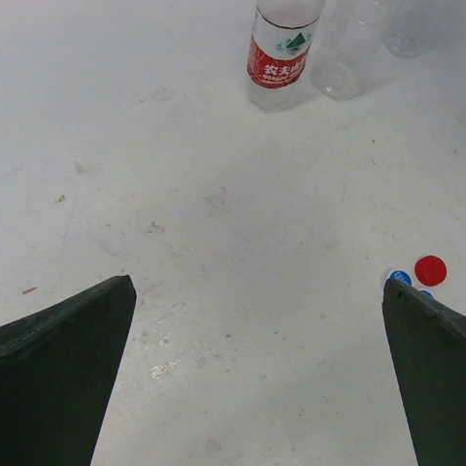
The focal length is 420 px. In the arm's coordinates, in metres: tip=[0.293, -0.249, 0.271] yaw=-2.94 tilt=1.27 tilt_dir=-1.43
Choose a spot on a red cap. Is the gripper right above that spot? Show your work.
Red cap: at (429, 269)
Going straight down, the gripper lands at: (214, 359)
Error right in the picture ≈ 0.220 m
Error up in the picture ≈ 0.098 m
Picture right, in the arm's axes = (cos(yaw), sin(yaw)) = (cos(-2.94), sin(-2.94)) = (-0.980, -0.200)
Picture up, in the arm's axes = (-sin(yaw), cos(yaw)) = (0.200, -0.980)
Move = error right × picture right + error up × picture up = 0.220 × (-0.980, -0.200) + 0.098 × (0.200, -0.980) = (-0.196, -0.140) m
Target = tip + move = (0.293, -0.249) + (-0.196, -0.140) = (0.097, -0.389) m
Length of the move = √((-0.196)² + (-0.140)²) = 0.241 m
Lined up (within 0.02 m)? 0.241 ≥ 0.02, so no
